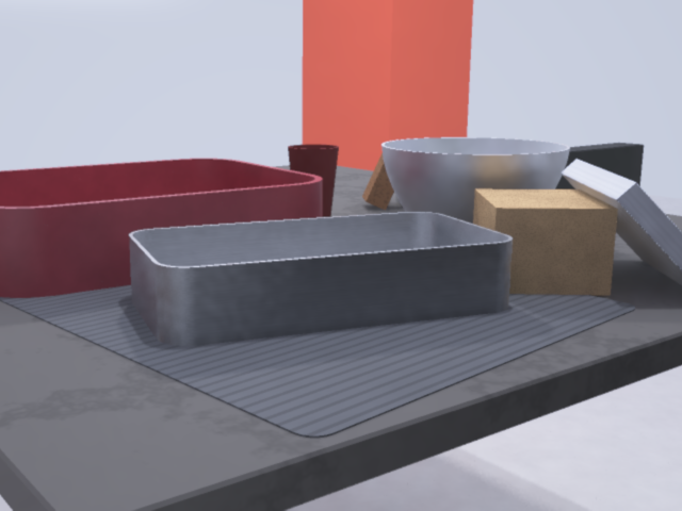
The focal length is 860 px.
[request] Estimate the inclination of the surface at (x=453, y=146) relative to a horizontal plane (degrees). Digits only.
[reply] 81
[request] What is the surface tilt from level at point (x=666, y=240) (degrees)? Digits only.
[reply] 90
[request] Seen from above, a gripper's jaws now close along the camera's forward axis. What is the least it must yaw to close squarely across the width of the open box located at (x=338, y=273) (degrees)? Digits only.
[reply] 24
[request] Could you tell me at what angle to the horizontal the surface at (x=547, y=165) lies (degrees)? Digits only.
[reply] 80
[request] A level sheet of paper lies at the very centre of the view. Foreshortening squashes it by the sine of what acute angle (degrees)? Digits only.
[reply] 13
